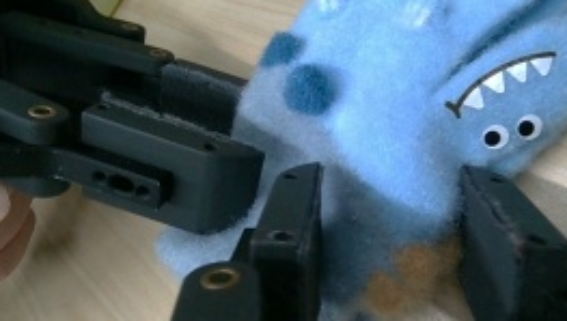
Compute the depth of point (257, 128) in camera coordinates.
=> 12.7 cm
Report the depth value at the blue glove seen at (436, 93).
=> 10.2 cm
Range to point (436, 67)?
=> 10.3 cm
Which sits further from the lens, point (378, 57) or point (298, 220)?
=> Point (378, 57)
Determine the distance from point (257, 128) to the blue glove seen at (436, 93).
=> 4.8 cm
